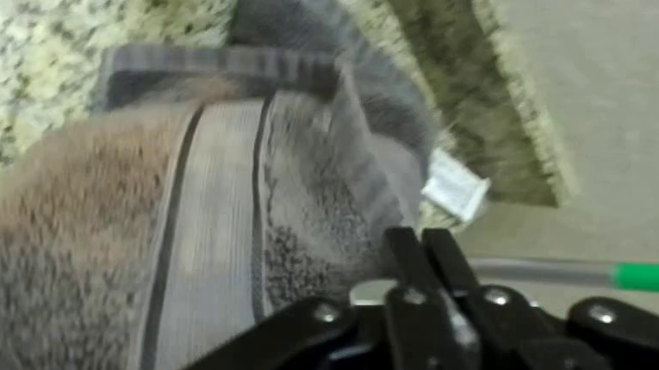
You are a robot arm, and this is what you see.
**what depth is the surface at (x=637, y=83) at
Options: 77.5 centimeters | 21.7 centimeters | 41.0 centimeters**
41.0 centimeters

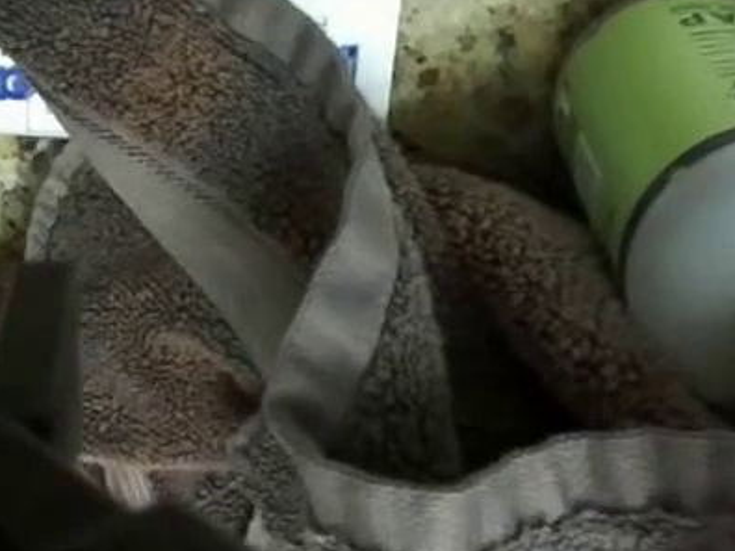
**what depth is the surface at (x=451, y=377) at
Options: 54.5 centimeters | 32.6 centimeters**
32.6 centimeters

